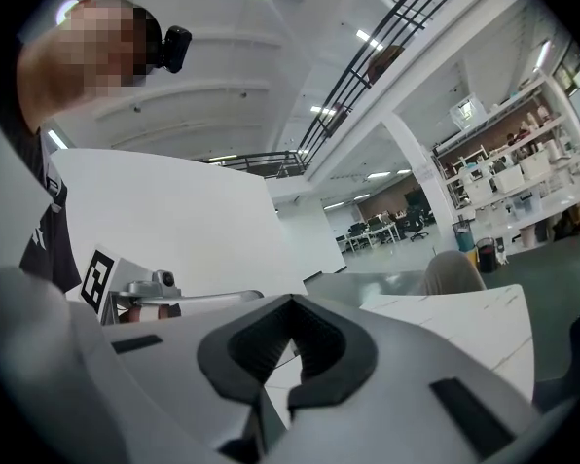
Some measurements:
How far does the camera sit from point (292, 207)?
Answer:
approx. 4812 mm
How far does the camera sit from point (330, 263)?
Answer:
approx. 4715 mm
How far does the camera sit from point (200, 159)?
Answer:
approx. 5470 mm
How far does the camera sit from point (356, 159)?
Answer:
approx. 3136 mm
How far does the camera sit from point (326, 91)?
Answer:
approx. 4235 mm
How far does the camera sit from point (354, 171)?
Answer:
approx. 3936 mm
